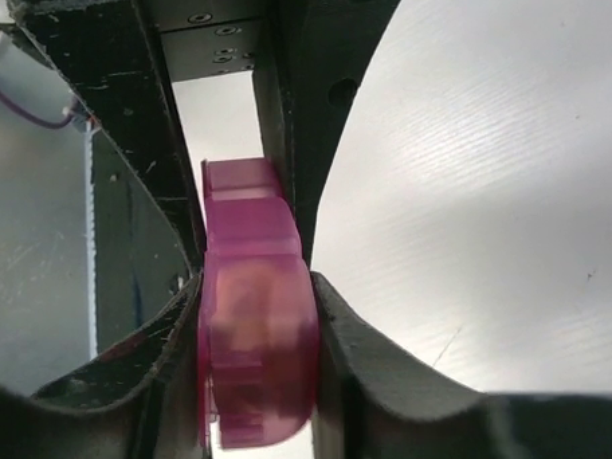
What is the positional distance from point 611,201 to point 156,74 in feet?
0.830

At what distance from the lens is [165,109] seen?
119mm

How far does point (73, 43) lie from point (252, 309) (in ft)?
0.212

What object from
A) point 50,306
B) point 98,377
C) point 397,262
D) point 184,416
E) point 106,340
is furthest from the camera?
point 50,306

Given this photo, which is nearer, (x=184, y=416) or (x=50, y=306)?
(x=184, y=416)

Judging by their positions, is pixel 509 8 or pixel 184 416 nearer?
pixel 184 416

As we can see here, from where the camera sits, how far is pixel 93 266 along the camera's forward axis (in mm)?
498

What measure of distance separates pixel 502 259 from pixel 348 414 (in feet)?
0.807

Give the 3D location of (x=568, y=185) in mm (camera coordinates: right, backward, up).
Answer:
(141, -291, 24)

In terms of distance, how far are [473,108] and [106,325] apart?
13.86 inches

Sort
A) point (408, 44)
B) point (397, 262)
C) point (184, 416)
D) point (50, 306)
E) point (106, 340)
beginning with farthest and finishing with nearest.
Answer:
point (50, 306)
point (106, 340)
point (408, 44)
point (397, 262)
point (184, 416)

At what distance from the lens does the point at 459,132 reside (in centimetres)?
33.3

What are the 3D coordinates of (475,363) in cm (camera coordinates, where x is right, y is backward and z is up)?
(9.2, -29.5, -7.3)

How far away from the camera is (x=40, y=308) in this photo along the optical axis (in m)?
0.530

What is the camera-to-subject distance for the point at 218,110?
463 mm

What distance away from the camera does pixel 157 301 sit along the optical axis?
0.440 m

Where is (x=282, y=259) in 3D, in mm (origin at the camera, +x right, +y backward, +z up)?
(-6, -126, -7)

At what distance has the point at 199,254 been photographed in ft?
0.517

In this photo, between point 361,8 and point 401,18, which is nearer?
point 361,8

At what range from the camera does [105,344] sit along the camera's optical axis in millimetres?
459

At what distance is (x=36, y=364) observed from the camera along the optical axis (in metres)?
0.510

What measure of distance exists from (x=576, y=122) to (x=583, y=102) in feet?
0.039

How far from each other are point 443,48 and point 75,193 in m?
0.399
